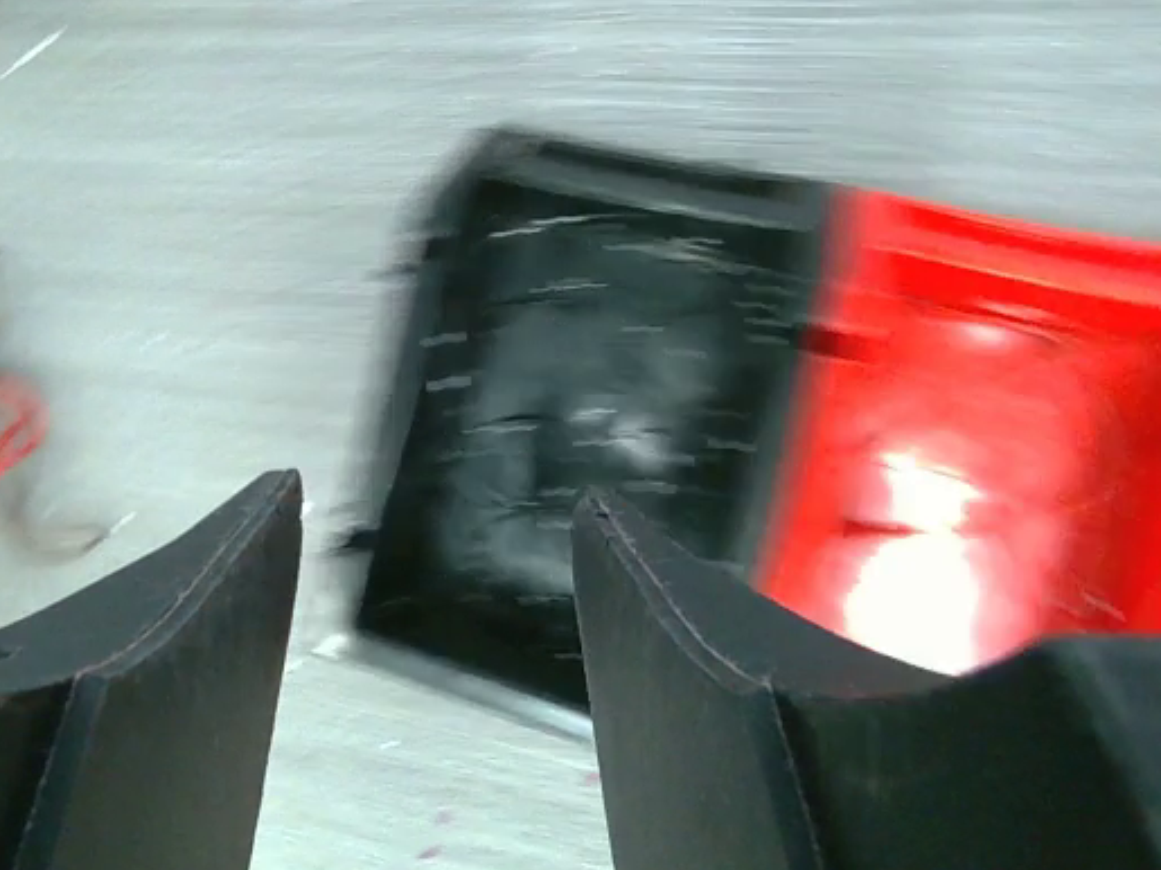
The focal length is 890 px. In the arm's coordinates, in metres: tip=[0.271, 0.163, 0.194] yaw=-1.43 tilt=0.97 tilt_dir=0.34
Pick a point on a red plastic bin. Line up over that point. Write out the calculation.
Red plastic bin: at (975, 483)
Going straight down, the gripper lands at: (574, 474)
Offset right in the picture ≈ 0.131 m
Offset up in the picture ≈ -0.001 m
Picture right, in the arm's axes = (cos(yaw), sin(yaw)) = (cos(-1.43), sin(-1.43)) = (0.140, -0.990)
Picture up, in the arm's axes = (-sin(yaw), cos(yaw)) = (0.990, 0.140)
Move = offset right × picture right + offset up × picture up = 0.131 × (0.140, -0.990) + (-0.001) × (0.990, 0.140) = (0.017, -0.130) m
Goal = tip + move = (0.271, 0.163) + (0.017, -0.130) = (0.288, 0.033) m
Length of the move = √(0.017² + (-0.130)²) = 0.131 m
Lined up before the move (within 0.02 m)? 0.131 ≥ 0.02, so no
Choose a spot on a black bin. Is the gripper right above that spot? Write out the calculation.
Black bin: at (609, 309)
Going straight down, the gripper lands at: (574, 474)
Offset right in the picture ≈ 0.014 m
Offset up in the picture ≈ 0.058 m
Picture right, in the arm's axes = (cos(yaw), sin(yaw)) = (cos(-1.43), sin(-1.43)) = (0.140, -0.990)
Picture up, in the arm's axes = (-sin(yaw), cos(yaw)) = (0.990, 0.140)
Move = offset right × picture right + offset up × picture up = 0.014 × (0.140, -0.990) + 0.058 × (0.990, 0.140) = (0.059, -0.006) m
Goal = tip + move = (0.271, 0.163) + (0.059, -0.006) = (0.330, 0.157) m
Length of the move = √(0.059² + (-0.006)²) = 0.059 m
Lined up (within 0.02 m)? 0.059 ≥ 0.02, so no
